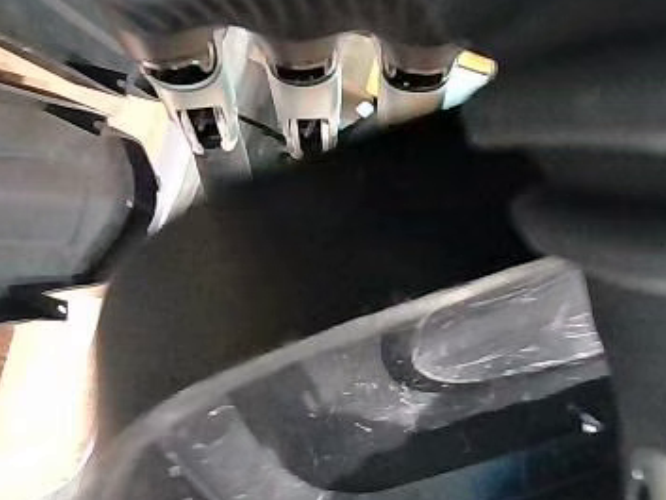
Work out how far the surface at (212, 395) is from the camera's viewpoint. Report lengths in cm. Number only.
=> 7.5
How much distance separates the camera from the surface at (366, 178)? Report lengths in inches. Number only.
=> 3.5
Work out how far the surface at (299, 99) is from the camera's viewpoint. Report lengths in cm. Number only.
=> 14.8
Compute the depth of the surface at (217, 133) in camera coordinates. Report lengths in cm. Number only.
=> 14.8
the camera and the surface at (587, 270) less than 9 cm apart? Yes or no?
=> Yes
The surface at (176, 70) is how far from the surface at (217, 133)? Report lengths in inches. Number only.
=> 1.3
